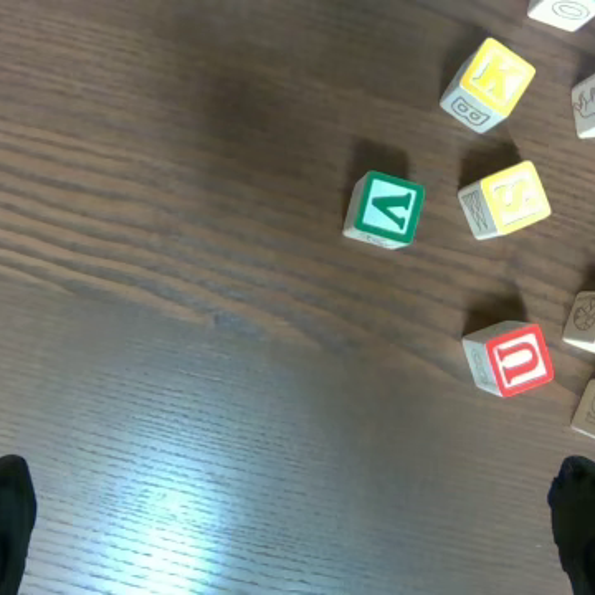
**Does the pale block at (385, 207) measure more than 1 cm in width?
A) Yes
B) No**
A) Yes

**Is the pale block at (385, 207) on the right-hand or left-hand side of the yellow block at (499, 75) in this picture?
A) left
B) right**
A) left

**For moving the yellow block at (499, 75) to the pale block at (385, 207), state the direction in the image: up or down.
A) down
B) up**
A) down

